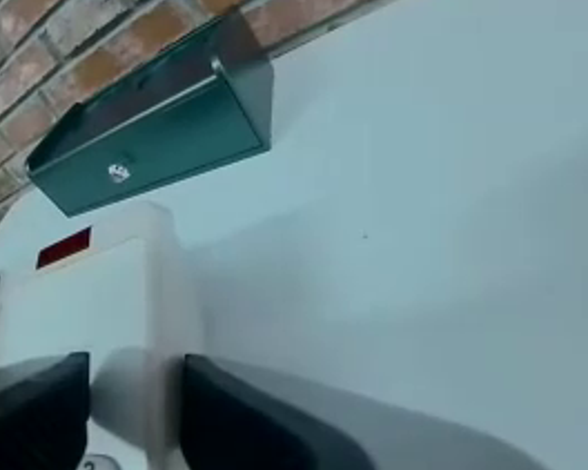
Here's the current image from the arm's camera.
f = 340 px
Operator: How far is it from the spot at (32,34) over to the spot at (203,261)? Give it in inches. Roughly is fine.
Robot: 14 in.
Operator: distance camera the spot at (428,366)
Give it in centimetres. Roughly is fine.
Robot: 13 cm.
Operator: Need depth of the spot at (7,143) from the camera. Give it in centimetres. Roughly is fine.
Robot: 38 cm.
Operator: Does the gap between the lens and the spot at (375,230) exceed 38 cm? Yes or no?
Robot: No.
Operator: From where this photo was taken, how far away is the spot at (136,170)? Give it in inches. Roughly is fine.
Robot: 10 in.
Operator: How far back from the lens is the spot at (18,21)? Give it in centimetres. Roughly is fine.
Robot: 26 cm.
